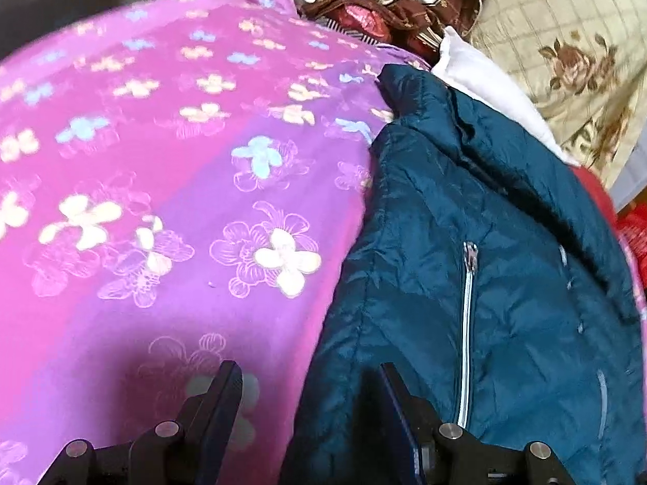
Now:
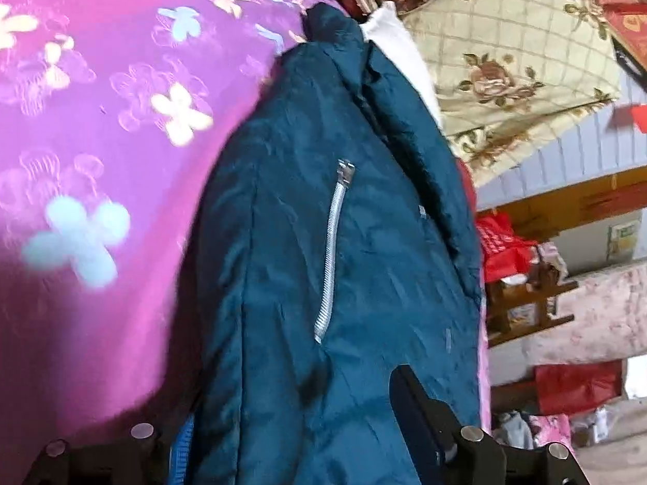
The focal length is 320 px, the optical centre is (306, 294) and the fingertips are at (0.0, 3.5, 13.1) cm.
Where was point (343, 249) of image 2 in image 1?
[480, 346]
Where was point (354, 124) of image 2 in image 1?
[466, 193]
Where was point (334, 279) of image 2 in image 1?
[470, 385]
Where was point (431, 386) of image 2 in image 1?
[581, 459]
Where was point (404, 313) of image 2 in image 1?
[551, 388]
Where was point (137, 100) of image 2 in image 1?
[241, 264]
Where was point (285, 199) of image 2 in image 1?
[399, 327]
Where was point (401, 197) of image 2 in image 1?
[536, 253]
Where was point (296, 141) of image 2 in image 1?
[407, 251]
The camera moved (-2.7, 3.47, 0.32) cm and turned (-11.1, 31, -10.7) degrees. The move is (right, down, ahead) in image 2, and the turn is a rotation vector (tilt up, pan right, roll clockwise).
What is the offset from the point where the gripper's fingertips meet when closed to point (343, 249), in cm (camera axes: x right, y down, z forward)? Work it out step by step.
In image 1: (480, 346)
Lens distortion: too large to triangulate
Estimated depth ≈ 19.7 cm
Right of the camera = (x - centre x) * depth / focal length = (343 - 306) * 19.7 / 320 = 2.3 cm
Down from the camera = (y - centre y) * depth / focal length = (249 - 294) * 19.7 / 320 = -2.8 cm
From the fingertips = (right, down, depth) - fingertips = (2.3, -2.8, 19.7) - (0.0, 3.5, 13.1) = (2.3, -6.3, 6.6) cm
Between the fingers? no
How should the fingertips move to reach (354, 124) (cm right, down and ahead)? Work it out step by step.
In image 1: (466, 193)
Lens distortion: too large to triangulate
Estimated depth ≈ 25.5 cm
Right of the camera ≈ 4.3 cm
Down from the camera ≈ -15.3 cm
From the fingertips = (right, down, depth) - fingertips = (4.3, -15.3, 25.5) - (0.0, 3.5, 13.1) = (4.3, -18.8, 12.4) cm
Between the fingers? no
